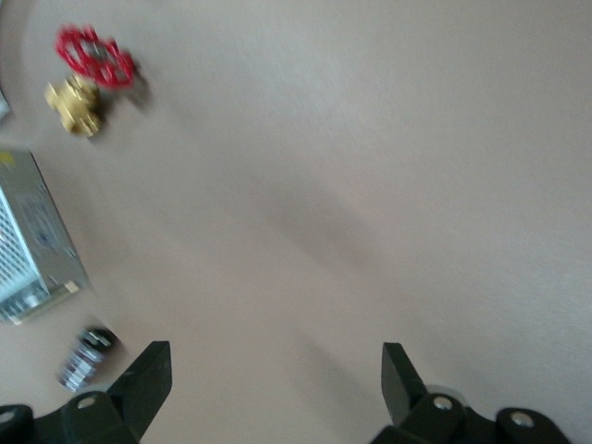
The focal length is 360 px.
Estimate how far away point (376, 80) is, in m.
0.229
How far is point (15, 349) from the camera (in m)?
0.342
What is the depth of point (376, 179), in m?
0.234
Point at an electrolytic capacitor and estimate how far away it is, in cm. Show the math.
Position in the image: (87, 356)
Endpoints: (73, 348), (99, 368)
Span in pixels = sqrt((99 - 73)^2 + (368 - 348)^2) = 33 px
Actual span: about 2.6 cm
Distance = focal length * actual span / span in pixels = 360 * 2.6 / 33 = 28.4 cm
